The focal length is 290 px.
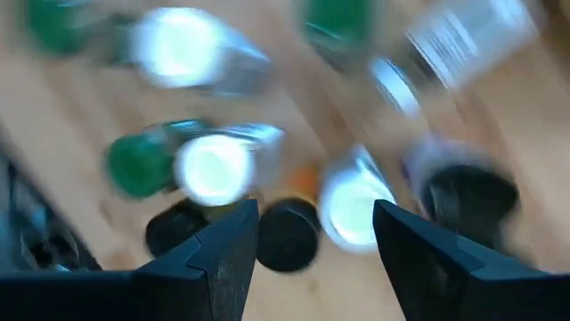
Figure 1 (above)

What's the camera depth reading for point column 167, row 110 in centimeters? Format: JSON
{"value_cm": 29.5}
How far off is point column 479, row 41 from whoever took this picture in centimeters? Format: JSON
{"value_cm": 19.2}
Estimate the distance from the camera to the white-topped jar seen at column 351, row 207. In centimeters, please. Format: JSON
{"value_cm": 16.6}
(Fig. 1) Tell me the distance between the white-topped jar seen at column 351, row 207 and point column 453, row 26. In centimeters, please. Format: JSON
{"value_cm": 14.2}
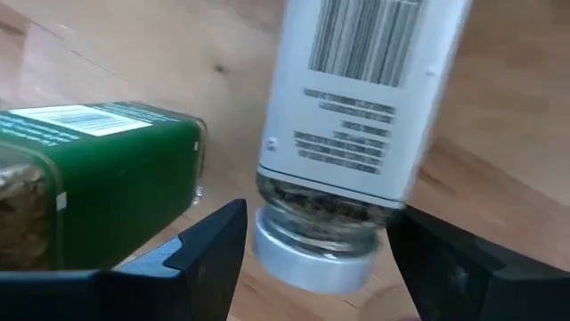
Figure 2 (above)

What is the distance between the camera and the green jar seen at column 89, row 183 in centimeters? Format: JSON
{"value_cm": 7.0}
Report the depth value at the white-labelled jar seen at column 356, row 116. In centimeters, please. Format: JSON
{"value_cm": 7.3}
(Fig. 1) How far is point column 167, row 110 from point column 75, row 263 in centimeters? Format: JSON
{"value_cm": 22.3}
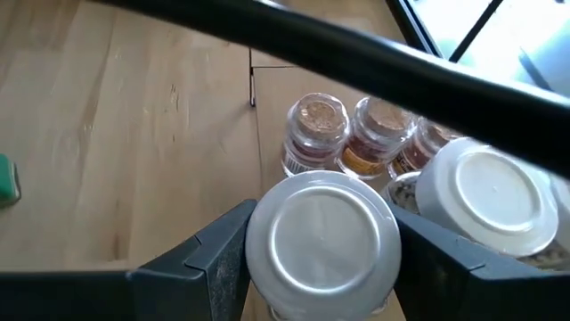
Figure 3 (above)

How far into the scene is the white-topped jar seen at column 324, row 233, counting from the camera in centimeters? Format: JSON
{"value_cm": 8.1}
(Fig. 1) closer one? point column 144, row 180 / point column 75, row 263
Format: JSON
{"value": "point column 144, row 180"}
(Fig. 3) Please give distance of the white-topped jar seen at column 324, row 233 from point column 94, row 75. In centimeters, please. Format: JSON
{"value_cm": 32.4}
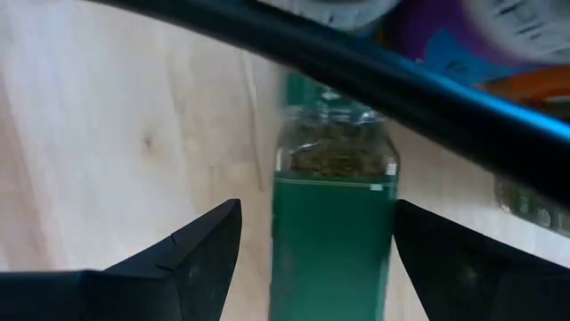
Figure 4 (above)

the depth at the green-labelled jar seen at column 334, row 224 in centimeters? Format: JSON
{"value_cm": 9.9}
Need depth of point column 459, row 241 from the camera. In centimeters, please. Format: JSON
{"value_cm": 7.0}
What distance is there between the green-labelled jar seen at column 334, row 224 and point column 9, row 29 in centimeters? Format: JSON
{"value_cm": 22.3}
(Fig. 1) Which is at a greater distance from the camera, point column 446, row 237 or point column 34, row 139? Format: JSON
{"value": "point column 34, row 139"}
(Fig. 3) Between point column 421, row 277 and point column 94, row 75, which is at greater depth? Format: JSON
{"value": "point column 94, row 75"}
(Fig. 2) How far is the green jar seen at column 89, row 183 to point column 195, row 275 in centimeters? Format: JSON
{"value_cm": 3.6}
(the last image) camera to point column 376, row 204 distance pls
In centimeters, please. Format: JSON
{"value_cm": 9.7}
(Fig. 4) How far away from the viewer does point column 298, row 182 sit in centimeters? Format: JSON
{"value_cm": 9.8}
